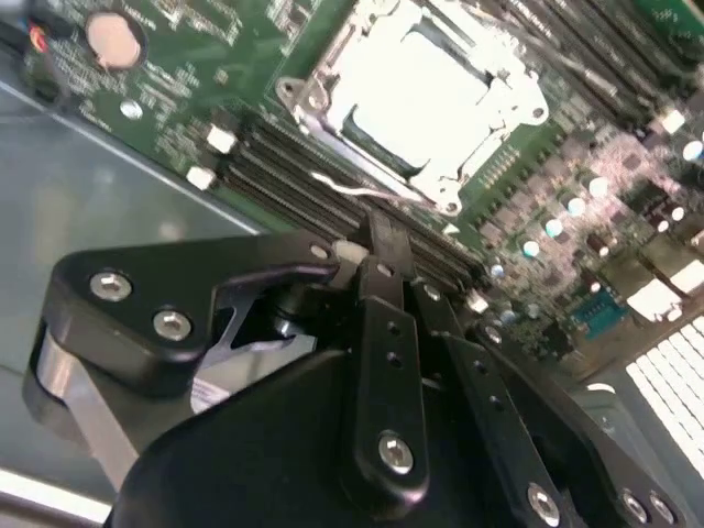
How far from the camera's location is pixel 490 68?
0.18 meters

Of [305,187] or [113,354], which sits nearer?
[113,354]

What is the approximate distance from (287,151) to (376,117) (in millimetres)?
44

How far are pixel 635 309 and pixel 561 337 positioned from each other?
1.59 inches

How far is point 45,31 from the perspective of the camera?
16.3 cm

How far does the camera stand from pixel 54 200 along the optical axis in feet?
0.70

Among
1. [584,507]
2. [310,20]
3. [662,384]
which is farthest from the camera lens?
[662,384]

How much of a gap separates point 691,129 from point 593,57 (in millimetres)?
61

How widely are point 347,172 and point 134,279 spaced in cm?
14.4

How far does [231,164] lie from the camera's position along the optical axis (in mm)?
201

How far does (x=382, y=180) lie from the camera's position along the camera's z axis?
209mm

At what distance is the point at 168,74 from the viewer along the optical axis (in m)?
0.18

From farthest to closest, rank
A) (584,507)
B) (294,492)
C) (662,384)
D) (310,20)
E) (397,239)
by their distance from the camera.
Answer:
1. (662,384)
2. (310,20)
3. (397,239)
4. (584,507)
5. (294,492)

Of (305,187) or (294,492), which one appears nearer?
(294,492)

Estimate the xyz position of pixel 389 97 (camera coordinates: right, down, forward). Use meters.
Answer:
(0.017, -0.069, 0.182)

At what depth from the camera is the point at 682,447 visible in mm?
186

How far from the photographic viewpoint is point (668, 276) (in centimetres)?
20.8

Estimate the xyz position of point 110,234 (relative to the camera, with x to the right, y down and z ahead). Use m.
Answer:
(-0.124, -0.014, 0.223)

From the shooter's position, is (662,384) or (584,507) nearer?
(584,507)

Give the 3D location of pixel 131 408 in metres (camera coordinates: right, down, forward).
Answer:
(-0.034, 0.023, 0.067)

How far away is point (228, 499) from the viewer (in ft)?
0.18

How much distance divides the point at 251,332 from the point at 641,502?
86 millimetres

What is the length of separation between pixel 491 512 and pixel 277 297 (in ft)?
0.21
